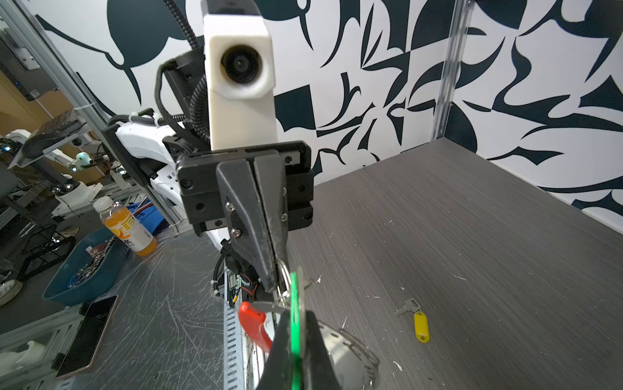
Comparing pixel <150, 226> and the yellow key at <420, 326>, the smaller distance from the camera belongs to the yellow key at <420, 326>.
